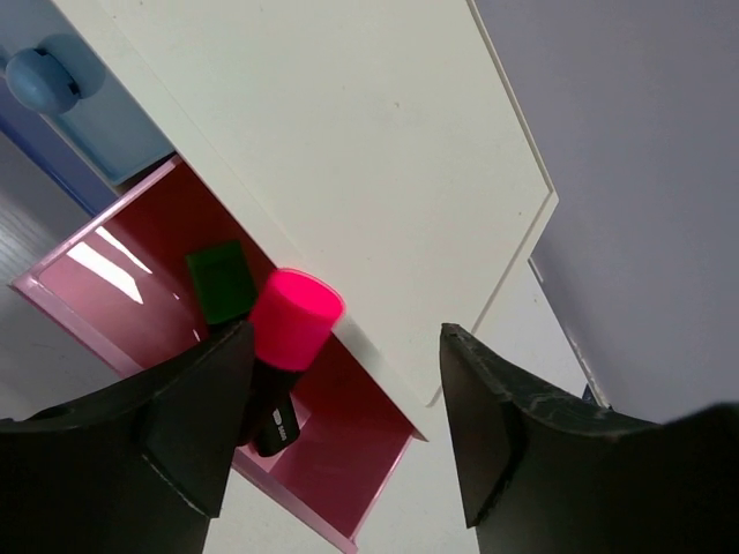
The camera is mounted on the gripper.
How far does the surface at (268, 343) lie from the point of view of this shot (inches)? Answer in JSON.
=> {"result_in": 5.7}
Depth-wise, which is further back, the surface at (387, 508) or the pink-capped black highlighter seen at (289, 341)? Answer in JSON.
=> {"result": "surface at (387, 508)"}
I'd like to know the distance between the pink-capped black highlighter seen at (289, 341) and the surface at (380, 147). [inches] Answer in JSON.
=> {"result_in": 3.4}
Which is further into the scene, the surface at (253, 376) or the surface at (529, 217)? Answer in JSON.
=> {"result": "surface at (529, 217)"}
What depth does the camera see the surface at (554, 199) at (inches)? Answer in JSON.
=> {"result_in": 10.7}
